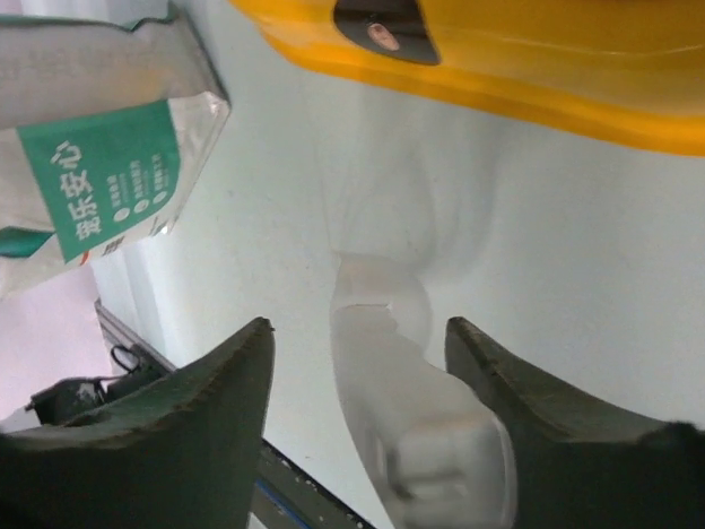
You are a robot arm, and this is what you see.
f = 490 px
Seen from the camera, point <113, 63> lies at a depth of 0.32 m.
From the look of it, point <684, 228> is 0.16 m from the camera.
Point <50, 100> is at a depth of 0.30 m.
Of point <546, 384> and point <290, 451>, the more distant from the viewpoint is point <290, 451>.
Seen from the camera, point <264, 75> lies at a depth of 0.31 m.
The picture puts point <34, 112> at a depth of 0.29 m.
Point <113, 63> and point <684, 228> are 0.33 m apart.
